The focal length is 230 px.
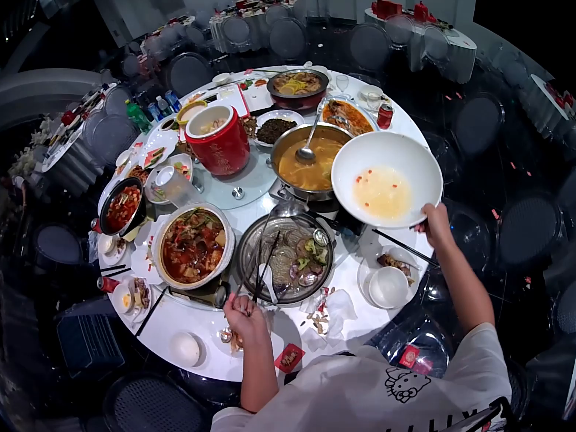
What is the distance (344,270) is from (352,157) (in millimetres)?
366

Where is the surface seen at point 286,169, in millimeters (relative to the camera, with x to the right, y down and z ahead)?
(-4, -151, 723)

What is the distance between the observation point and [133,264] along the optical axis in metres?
0.726

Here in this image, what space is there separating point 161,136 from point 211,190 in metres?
0.455

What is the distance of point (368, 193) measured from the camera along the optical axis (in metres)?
0.502

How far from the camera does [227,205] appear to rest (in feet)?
2.773

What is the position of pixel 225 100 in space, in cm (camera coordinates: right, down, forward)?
(-31.5, -58.2, 100.6)

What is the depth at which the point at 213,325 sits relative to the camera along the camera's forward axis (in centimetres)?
65.8

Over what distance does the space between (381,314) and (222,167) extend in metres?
0.757

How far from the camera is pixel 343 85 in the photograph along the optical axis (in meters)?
1.006

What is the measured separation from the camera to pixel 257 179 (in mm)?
896

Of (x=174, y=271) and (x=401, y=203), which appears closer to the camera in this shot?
(x=401, y=203)

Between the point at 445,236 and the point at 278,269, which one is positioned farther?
the point at 278,269

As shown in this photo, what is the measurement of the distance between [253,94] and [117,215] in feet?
3.029

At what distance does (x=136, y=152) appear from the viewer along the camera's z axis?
111.8 centimetres

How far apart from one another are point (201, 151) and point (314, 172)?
424 millimetres

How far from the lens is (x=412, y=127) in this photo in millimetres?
885

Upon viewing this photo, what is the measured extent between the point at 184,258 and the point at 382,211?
0.541m

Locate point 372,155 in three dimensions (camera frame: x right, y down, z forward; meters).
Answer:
(0.208, -0.148, 0.516)

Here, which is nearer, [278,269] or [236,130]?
[278,269]

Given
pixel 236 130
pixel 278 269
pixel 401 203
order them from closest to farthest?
pixel 401 203
pixel 278 269
pixel 236 130

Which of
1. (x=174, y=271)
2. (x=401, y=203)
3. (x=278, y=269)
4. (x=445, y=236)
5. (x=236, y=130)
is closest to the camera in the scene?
(x=445, y=236)

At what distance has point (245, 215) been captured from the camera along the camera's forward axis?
33.04 inches
